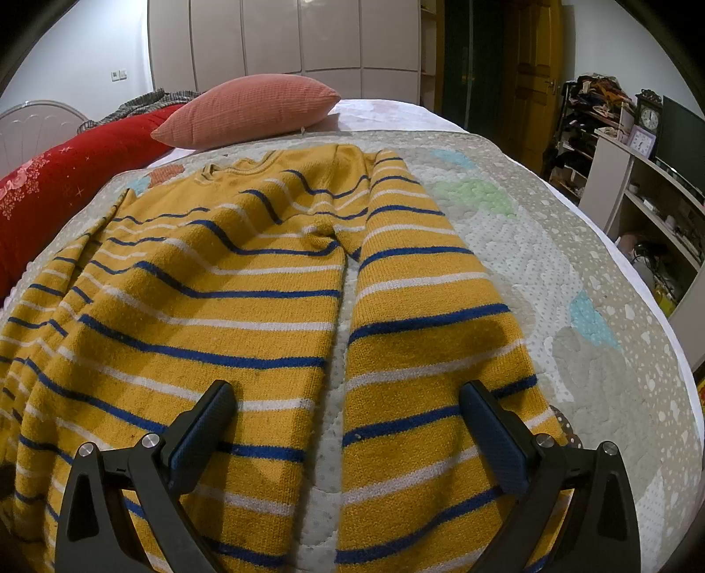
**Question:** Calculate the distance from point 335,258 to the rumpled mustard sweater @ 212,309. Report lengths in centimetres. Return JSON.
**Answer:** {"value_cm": 7.8}

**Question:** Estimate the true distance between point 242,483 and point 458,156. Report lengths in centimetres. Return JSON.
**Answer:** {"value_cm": 42.4}

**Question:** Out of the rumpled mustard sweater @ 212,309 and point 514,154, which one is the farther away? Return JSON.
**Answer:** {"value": "point 514,154"}

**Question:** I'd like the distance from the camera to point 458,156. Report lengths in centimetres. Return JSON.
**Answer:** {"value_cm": 32.7}

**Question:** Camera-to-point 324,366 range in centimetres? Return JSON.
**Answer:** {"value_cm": 11.4}

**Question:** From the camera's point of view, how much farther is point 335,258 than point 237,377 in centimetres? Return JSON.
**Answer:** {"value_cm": 5.3}

